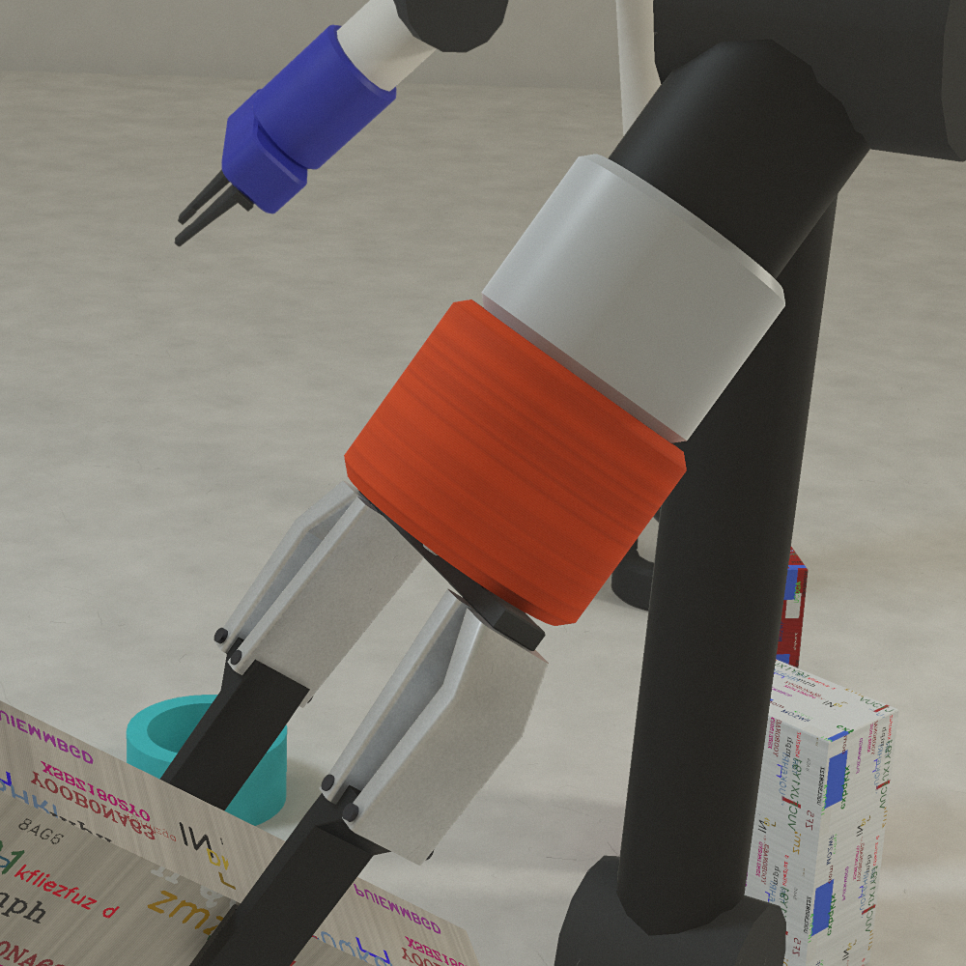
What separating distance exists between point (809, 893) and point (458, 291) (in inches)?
59.67

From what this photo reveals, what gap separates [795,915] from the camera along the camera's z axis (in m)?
1.220

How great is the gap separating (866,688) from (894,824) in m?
0.208

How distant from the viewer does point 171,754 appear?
1.376 meters

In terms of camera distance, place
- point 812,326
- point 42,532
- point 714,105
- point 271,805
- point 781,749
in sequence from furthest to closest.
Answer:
point 42,532 > point 271,805 > point 781,749 > point 812,326 > point 714,105

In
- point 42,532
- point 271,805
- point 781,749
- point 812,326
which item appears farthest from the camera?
point 42,532

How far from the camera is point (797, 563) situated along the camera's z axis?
130.2 cm

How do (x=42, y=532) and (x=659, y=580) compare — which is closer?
(x=659, y=580)

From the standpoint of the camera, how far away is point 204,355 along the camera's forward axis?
2.347m

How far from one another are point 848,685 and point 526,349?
111.6 cm

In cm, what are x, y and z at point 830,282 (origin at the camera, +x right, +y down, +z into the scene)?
(43.1, -24.9, 275.4)

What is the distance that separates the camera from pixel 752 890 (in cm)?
123.9

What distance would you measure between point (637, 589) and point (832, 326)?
0.905 m

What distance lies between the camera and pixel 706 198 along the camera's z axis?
1.843 ft

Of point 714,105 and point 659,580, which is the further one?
point 659,580

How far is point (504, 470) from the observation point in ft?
1.827

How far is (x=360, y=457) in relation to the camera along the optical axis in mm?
578

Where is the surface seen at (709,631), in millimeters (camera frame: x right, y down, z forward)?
(92, 60, 896)

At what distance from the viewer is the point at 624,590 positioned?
1752mm

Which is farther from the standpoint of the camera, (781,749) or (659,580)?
(781,749)

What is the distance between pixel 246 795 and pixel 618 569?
0.469 m

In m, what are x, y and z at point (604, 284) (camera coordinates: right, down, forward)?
(0.031, -0.050, 0.559)

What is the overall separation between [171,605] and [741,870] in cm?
85.9
